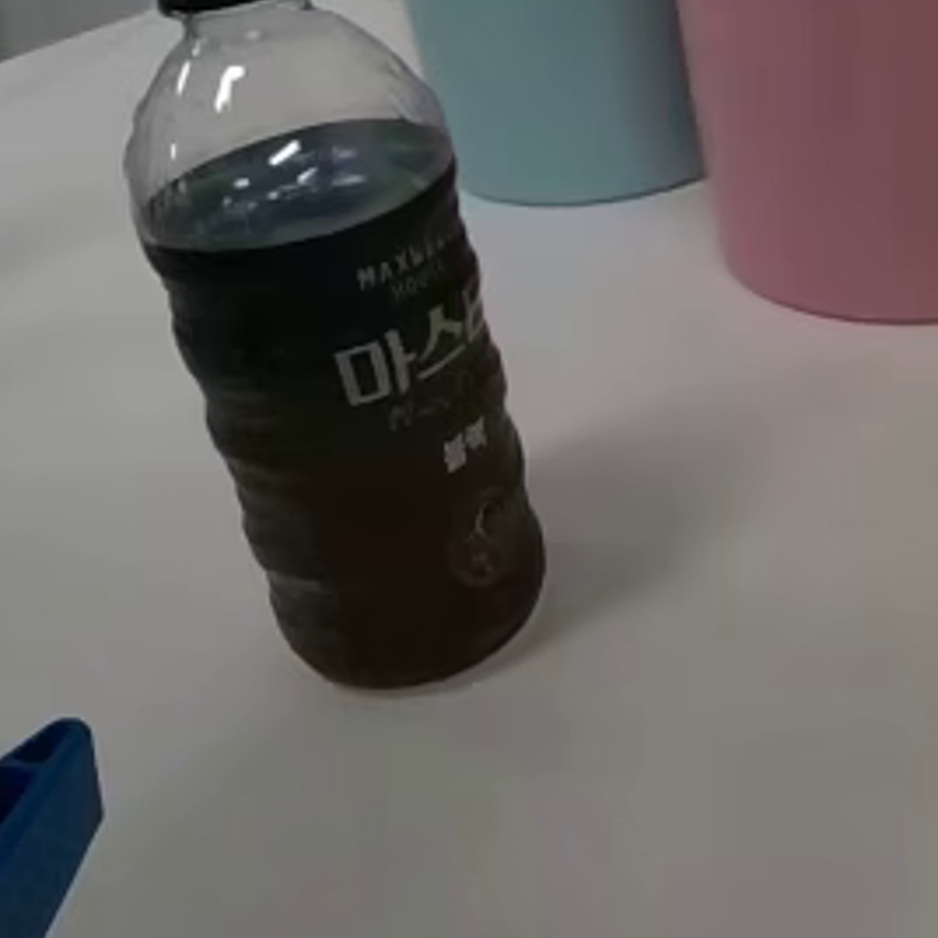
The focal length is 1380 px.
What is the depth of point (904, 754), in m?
0.287
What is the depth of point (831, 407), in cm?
40.5
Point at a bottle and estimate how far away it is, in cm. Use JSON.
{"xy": [351, 295], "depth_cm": 27.4}
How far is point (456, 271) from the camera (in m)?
0.293
